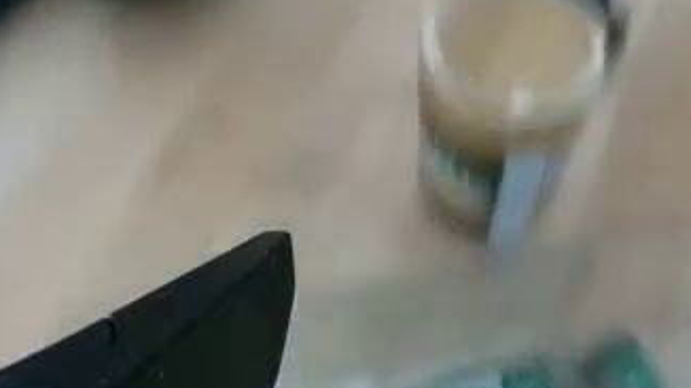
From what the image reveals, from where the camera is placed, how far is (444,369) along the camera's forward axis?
26.6cm

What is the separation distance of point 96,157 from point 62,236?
0.038 metres

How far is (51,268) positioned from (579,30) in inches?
9.03

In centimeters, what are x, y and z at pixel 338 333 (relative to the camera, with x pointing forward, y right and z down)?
(27.7, -0.2, 5.4)

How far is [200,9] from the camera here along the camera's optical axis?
1.165ft

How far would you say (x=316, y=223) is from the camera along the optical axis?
0.299 m

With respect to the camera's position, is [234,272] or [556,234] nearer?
[234,272]

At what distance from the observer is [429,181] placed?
0.870 ft

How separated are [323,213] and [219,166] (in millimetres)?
53

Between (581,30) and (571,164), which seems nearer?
(581,30)

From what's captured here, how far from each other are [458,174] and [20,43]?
9.49 inches

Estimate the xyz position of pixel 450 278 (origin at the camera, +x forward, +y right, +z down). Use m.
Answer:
(0.281, 0.043, 0.034)

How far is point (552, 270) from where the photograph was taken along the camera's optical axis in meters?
0.278

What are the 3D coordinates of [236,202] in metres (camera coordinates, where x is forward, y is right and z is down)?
(0.306, -0.046, 0.003)

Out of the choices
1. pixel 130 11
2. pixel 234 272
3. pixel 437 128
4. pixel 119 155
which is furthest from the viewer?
pixel 130 11

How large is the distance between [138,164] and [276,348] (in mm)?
234

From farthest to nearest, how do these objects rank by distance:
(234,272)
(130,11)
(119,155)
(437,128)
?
1. (130,11)
2. (119,155)
3. (437,128)
4. (234,272)

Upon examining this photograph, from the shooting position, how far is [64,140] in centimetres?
32.7

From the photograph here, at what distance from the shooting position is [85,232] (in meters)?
0.307

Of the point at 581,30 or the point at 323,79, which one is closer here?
the point at 581,30

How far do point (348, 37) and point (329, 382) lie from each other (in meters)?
0.165

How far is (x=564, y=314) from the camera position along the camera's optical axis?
0.886ft

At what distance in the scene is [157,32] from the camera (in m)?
0.350
